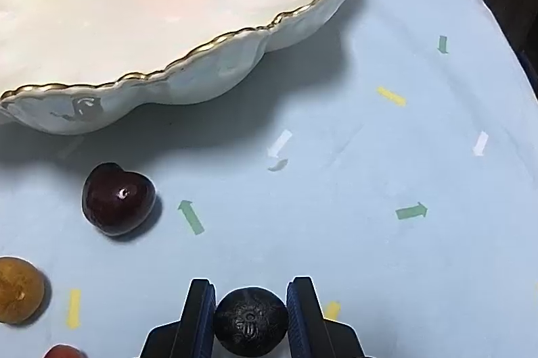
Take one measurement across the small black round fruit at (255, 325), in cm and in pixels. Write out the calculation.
True size ≈ 2.1 cm
Edge pixels: (223, 298), (277, 344)
Size in the image = √((277 − 223)² + (344 − 298)²) = 71 px
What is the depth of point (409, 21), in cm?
22.0
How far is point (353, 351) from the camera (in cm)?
8.3
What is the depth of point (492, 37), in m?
0.211
